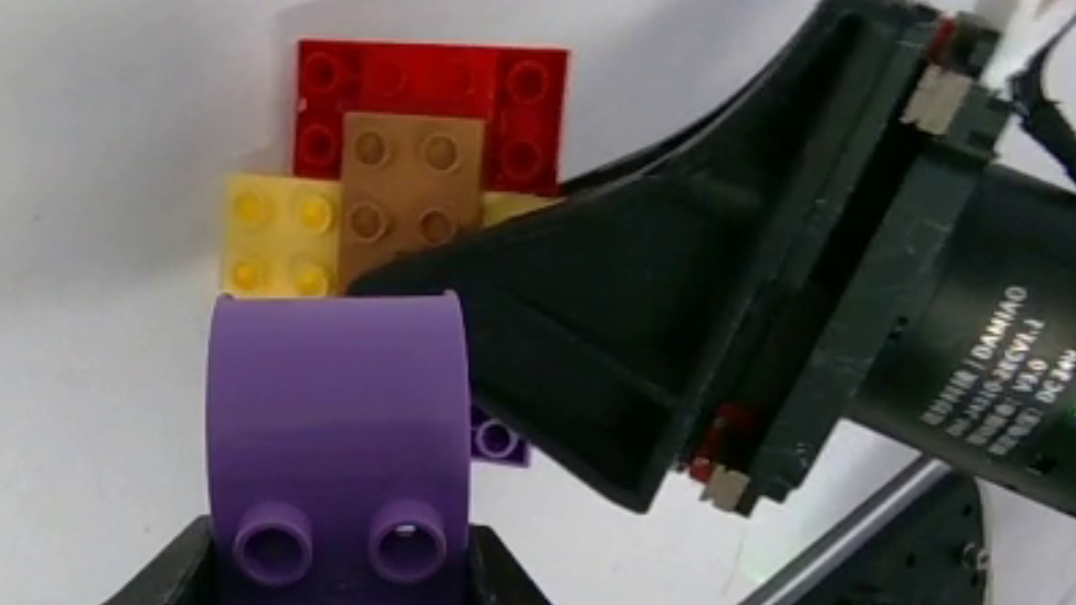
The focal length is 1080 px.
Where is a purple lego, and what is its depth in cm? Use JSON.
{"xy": [340, 398], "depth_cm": 12.6}
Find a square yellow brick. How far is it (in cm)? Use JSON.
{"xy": [277, 253], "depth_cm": 24.5}
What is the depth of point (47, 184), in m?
0.240
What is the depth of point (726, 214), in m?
0.187
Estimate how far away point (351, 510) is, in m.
0.127
